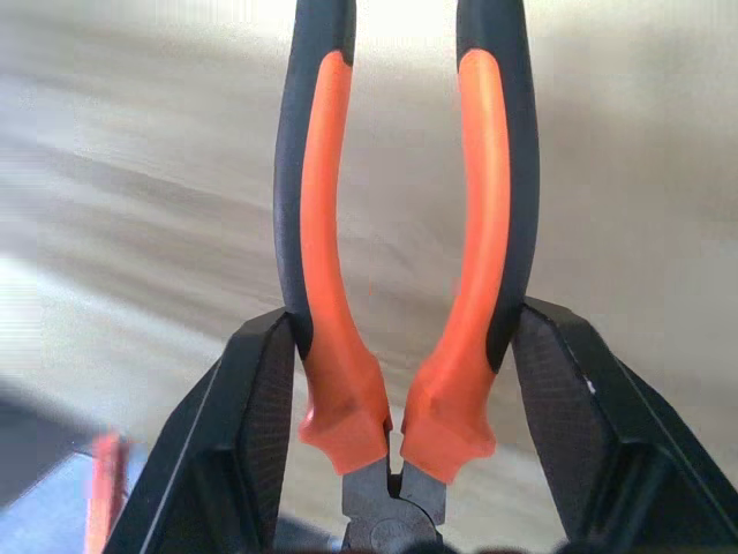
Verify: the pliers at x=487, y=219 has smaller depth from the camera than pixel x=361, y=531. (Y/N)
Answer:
Y
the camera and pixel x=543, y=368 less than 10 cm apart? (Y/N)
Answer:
Y
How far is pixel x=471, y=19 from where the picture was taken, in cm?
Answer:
7.9
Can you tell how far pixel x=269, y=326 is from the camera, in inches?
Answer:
3.3
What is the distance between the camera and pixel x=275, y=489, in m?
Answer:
0.077
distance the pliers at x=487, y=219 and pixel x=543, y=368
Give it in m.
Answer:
0.028
